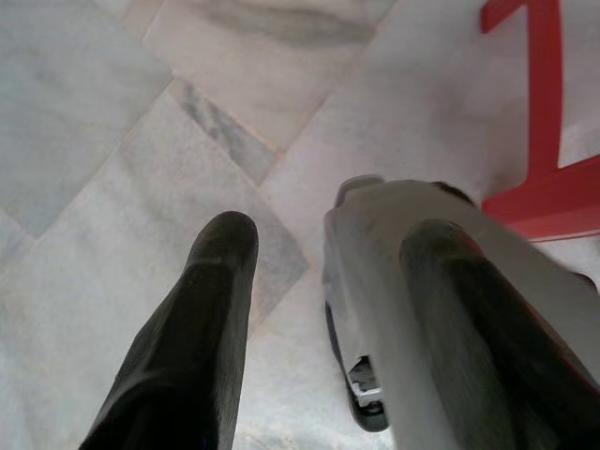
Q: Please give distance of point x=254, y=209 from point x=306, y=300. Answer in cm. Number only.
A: 14.8
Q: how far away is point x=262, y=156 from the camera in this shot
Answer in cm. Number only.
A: 55.4
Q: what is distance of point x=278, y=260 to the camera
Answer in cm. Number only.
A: 54.7
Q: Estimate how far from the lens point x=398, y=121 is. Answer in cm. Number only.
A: 54.3
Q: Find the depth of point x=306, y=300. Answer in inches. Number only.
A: 21.3
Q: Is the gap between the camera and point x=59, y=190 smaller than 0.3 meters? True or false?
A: False
